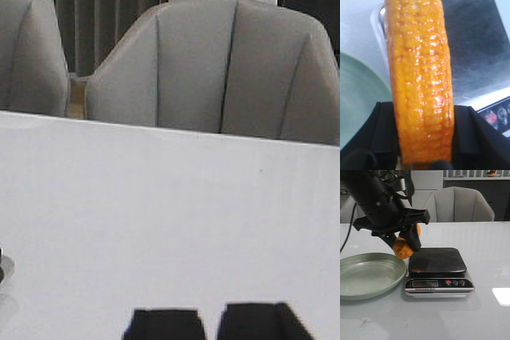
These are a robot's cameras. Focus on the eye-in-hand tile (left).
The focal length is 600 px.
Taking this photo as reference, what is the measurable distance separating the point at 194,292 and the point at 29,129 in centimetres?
44.6

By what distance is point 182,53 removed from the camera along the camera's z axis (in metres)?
1.154

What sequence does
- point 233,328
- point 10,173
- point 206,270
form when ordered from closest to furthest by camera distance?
1. point 233,328
2. point 206,270
3. point 10,173

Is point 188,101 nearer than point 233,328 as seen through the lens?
No

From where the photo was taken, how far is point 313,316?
463mm

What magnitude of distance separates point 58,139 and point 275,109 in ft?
1.512

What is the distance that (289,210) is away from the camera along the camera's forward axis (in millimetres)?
645

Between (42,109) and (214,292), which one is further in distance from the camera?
(42,109)

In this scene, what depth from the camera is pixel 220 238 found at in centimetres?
57.5

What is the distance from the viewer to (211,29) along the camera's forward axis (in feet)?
3.813

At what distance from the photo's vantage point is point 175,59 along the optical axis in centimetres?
115.3

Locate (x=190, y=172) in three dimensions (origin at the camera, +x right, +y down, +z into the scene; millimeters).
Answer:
(25, 3, 731)

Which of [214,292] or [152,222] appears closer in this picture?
[214,292]

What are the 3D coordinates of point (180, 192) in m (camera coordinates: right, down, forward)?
(0.012, 0.025, 0.674)

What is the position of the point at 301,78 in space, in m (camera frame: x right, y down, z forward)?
(0.235, -0.165, 1.078)

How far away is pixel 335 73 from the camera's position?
1041 millimetres

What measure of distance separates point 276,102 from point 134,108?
26.4 centimetres

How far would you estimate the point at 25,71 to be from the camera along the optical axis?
1.131m

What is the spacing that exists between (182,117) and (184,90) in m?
0.051

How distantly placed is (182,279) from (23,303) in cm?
12.8

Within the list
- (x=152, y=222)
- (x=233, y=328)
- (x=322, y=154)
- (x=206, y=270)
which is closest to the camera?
(x=233, y=328)

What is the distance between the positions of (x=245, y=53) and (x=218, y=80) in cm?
7.0

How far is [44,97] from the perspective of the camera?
1.102 m
